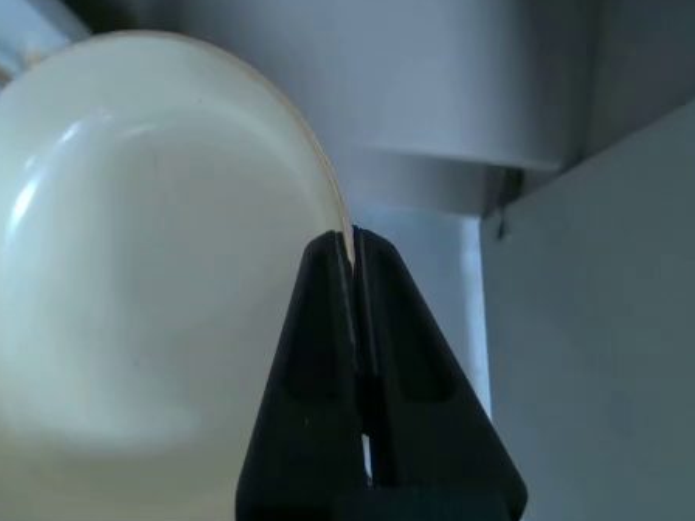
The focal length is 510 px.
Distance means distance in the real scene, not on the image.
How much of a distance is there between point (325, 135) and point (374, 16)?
4.80 inches

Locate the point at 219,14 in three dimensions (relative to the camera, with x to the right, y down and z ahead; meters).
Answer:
(-0.125, -0.238, 0.488)

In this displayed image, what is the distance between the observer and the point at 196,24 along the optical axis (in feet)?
1.605

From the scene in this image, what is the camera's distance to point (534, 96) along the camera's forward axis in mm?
483

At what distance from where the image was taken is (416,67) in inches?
18.99

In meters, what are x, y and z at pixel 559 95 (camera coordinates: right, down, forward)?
(0.193, -0.152, 0.487)

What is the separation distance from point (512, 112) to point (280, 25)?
0.233 meters

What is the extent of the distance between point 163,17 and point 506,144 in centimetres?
35.0

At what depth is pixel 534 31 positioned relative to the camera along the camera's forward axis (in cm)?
48.0

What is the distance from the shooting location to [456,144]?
0.479 m

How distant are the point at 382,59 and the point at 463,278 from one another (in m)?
0.514

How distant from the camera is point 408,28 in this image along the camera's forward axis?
484mm

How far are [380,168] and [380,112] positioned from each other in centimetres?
27.5

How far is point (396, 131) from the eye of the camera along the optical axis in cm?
48.0

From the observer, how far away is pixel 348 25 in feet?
1.593

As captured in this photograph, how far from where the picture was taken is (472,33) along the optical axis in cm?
48.3

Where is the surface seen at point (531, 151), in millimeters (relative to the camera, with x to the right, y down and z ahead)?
(167, -101, 485)
